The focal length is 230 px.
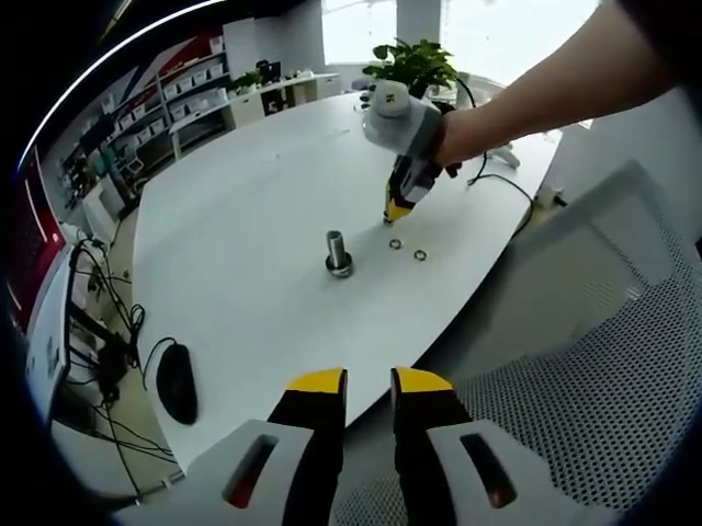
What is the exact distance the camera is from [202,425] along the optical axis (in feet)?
0.594

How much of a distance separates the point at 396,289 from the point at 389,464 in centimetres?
21.5

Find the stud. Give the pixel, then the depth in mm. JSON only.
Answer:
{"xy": [336, 253], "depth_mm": 281}

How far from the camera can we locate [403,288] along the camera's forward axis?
30.0 cm

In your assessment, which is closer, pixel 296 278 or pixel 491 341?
pixel 491 341

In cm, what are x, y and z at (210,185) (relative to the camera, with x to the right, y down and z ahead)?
(-43.2, -22.2, 50.9)

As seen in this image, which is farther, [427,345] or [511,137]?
[427,345]

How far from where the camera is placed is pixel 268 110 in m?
3.053

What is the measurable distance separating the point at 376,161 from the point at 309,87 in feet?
10.956

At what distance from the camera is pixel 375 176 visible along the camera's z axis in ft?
1.531

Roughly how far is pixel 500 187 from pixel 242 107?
3.053 metres

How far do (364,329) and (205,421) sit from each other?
0.243 meters

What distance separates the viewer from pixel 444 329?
0.264 meters

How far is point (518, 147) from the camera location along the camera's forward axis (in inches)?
25.76

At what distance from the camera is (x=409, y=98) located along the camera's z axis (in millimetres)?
176

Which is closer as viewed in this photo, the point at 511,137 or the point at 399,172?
the point at 511,137

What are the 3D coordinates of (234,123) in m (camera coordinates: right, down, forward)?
(-1.691, -1.831, 2.205)

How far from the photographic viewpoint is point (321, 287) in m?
0.304
